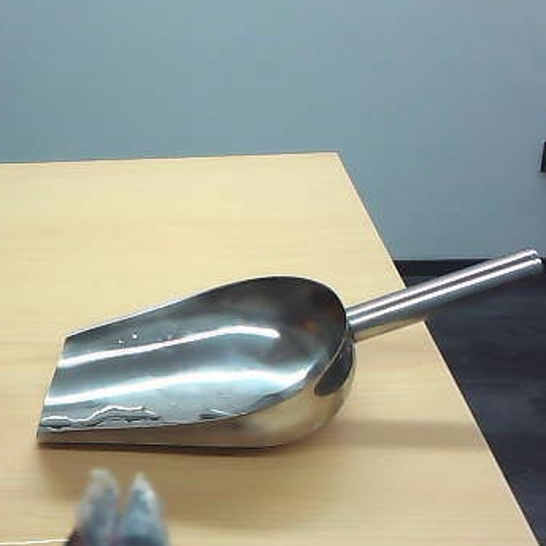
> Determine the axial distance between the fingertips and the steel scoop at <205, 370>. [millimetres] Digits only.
228
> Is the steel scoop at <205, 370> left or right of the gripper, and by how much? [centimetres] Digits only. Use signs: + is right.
1.2
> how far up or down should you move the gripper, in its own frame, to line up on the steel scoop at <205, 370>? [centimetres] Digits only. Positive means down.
19.0
